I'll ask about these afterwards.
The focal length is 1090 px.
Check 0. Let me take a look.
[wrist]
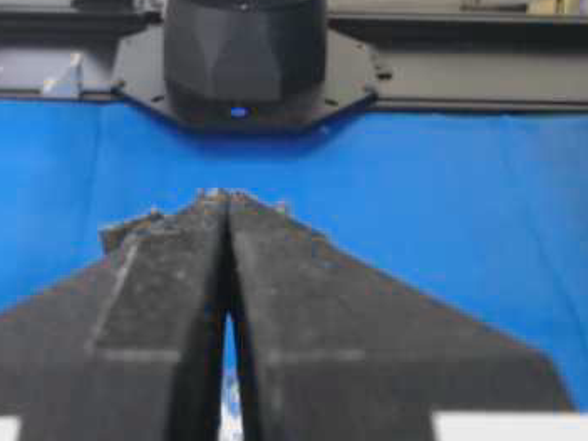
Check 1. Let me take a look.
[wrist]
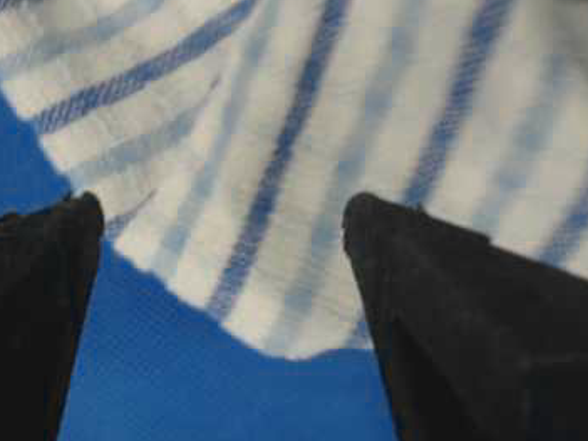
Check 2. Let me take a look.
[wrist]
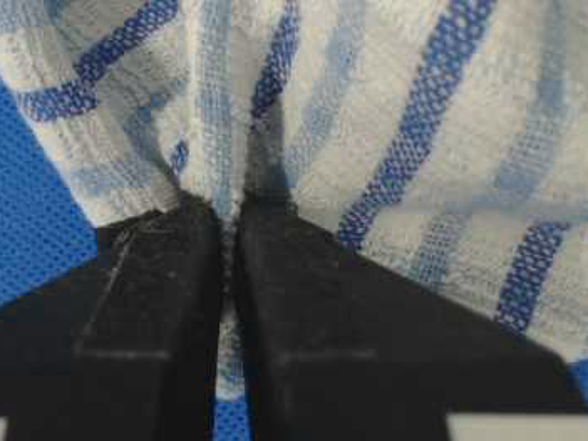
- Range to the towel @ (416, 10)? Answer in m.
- Looks like 0.153 m.
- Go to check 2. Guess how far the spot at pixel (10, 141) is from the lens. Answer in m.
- Roughly 0.162 m from the viewpoint.
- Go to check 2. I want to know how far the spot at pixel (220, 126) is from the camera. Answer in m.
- That's 0.156 m.
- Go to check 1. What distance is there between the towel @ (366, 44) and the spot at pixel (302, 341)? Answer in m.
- Close to 0.060 m.
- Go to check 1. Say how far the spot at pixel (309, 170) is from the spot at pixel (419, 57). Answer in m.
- I'd say 0.031 m.
